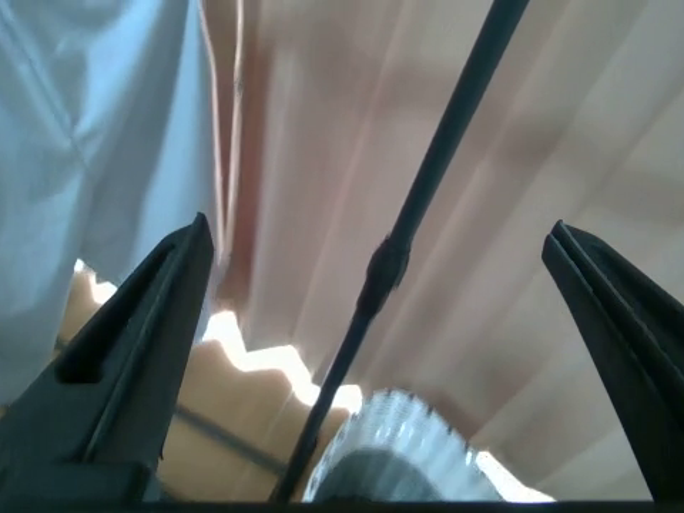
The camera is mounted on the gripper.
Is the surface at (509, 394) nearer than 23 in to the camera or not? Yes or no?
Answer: No.
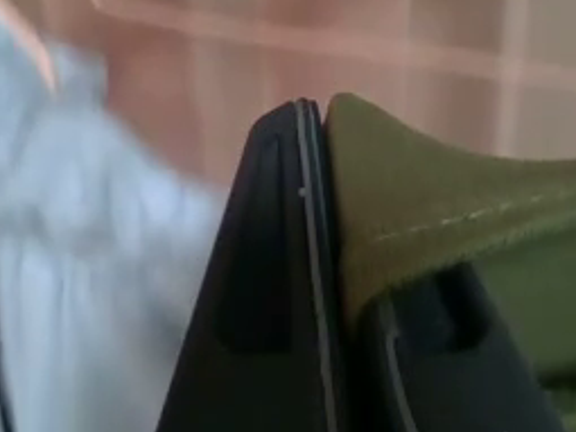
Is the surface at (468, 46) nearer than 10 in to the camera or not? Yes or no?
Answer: No.
